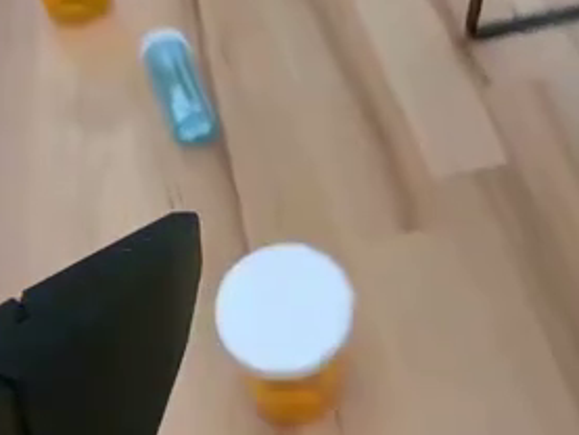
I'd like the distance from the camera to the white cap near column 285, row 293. 22.1 centimeters
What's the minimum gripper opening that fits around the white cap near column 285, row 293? 4.4 centimeters
